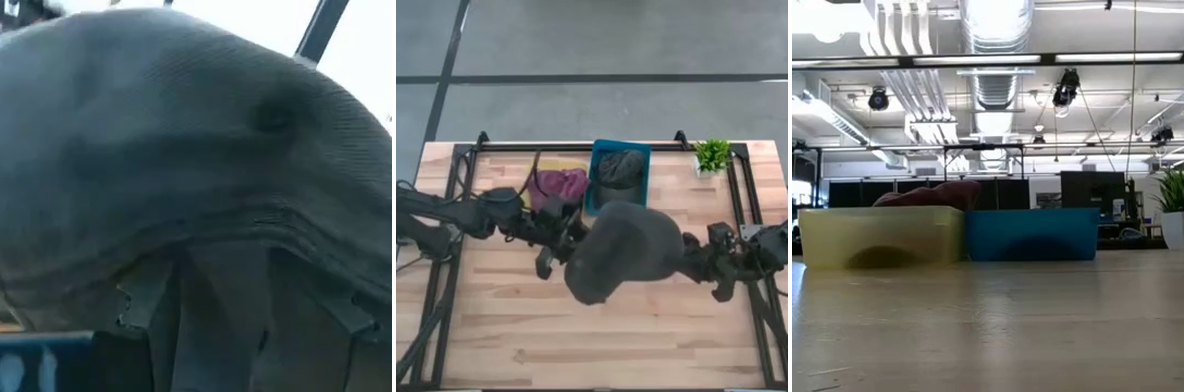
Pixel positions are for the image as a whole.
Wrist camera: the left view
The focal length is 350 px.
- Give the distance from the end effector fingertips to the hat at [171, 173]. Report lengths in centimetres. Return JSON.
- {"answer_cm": 3.4}
